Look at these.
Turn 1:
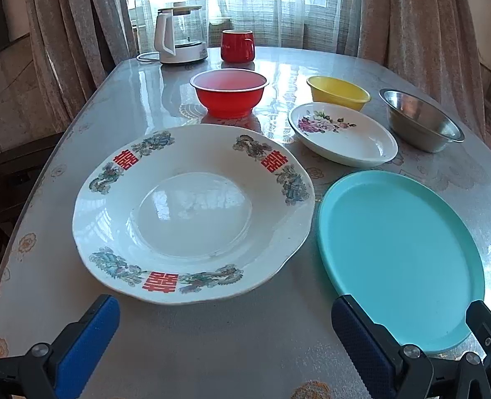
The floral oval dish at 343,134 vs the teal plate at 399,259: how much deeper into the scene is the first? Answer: around 14.4 centimetres
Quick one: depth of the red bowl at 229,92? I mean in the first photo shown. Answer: around 31.0 centimetres
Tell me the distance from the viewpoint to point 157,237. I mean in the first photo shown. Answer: around 19.6 centimetres
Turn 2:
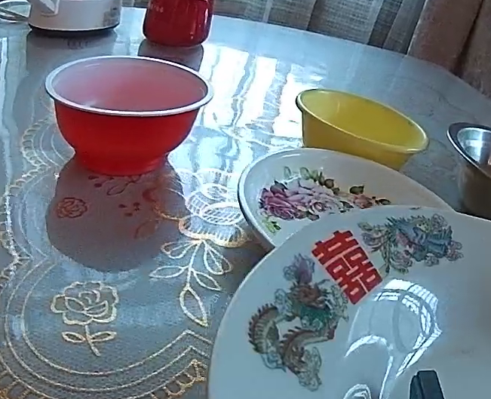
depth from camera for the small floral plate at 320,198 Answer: around 31.2 centimetres
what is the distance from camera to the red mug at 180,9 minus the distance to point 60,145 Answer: around 22.4 centimetres
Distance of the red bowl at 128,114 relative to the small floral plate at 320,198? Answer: around 13.9 centimetres
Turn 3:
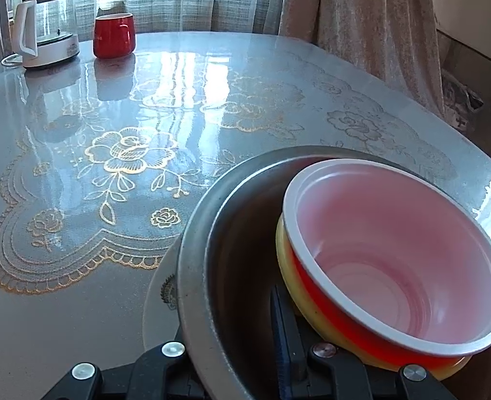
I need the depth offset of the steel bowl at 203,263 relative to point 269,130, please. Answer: around -23.6 centimetres
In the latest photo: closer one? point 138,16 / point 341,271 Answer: point 341,271
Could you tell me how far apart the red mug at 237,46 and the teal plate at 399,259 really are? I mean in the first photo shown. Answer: around 58.1 centimetres
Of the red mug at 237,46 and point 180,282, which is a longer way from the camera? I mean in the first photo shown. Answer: the red mug at 237,46
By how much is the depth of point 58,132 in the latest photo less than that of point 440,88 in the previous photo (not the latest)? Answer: 47.0 centimetres
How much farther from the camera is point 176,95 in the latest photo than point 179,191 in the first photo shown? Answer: 13.7 centimetres
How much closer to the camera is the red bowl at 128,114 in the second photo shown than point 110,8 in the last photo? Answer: 55.5 centimetres
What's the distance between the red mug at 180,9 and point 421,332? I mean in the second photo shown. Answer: around 51.6 centimetres
